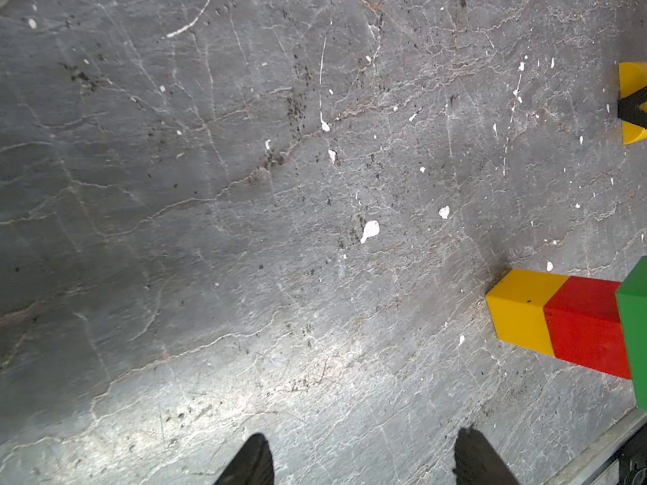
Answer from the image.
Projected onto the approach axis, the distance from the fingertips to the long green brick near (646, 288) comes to 78 mm.
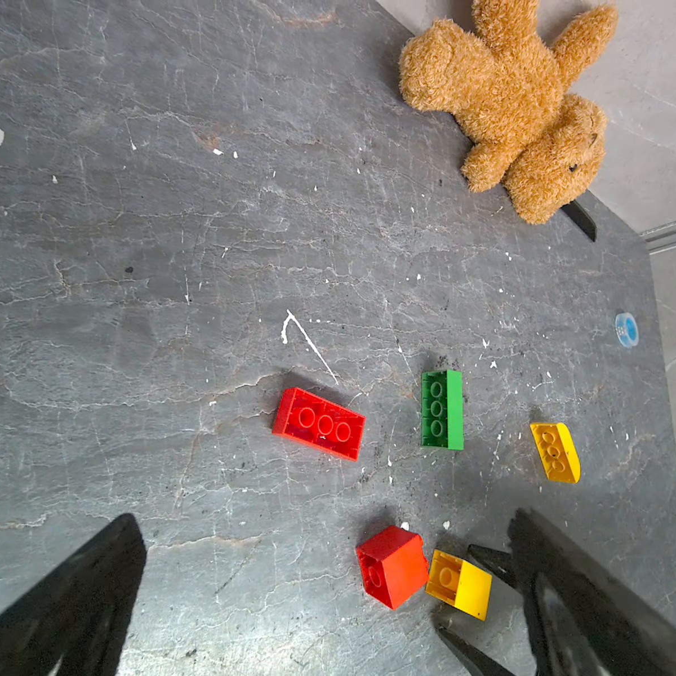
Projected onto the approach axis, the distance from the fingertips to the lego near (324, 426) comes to 152 mm.
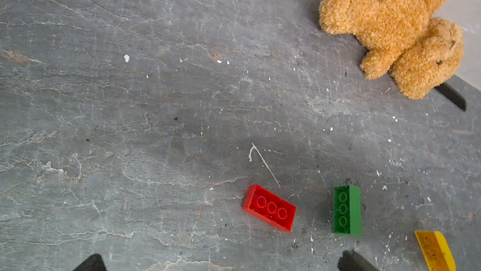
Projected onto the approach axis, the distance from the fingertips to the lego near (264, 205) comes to 167 mm.
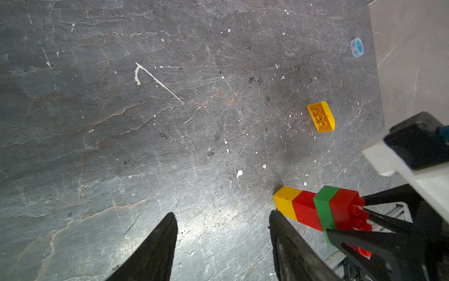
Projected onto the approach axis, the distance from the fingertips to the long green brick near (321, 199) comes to 77 mm.
